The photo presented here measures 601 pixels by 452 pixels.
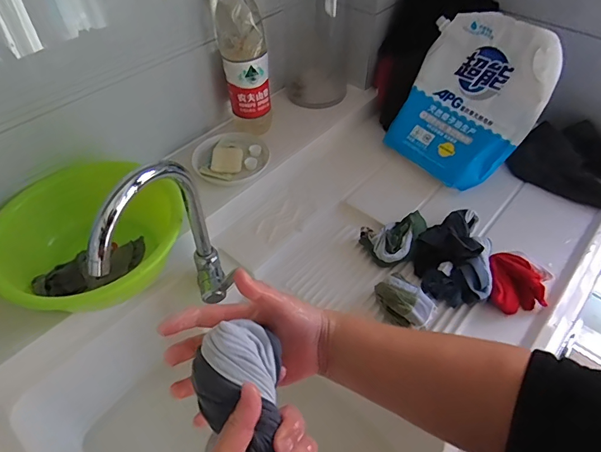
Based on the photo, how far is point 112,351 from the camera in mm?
722

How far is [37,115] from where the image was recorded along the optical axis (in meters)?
0.726

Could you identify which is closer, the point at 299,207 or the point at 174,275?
the point at 174,275

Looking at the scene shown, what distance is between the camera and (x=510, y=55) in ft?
2.676

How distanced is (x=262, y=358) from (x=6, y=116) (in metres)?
0.674

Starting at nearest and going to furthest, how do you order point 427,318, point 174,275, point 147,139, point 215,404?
point 215,404 → point 427,318 → point 174,275 → point 147,139

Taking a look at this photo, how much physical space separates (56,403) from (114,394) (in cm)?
8.8

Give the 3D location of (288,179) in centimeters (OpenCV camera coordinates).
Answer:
(-2.5, -9.8, 87.8)

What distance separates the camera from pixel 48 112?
736 millimetres

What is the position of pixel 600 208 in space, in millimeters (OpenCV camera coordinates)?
(618, -36, 864)

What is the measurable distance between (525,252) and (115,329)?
0.884 meters

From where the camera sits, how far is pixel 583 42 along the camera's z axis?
0.990 metres

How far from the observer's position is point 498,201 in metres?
0.965

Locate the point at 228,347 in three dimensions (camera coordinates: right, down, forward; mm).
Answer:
(-57, 95, 329)

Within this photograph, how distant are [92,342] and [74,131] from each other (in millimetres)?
380

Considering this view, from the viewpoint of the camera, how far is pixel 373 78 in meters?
1.034

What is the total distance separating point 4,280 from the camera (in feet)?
1.847

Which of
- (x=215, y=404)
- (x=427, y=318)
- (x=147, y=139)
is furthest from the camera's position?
(x=147, y=139)

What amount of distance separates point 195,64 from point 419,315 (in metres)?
0.630

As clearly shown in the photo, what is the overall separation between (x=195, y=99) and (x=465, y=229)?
0.589 m

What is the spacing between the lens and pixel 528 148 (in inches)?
37.45

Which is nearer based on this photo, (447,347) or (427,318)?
(447,347)
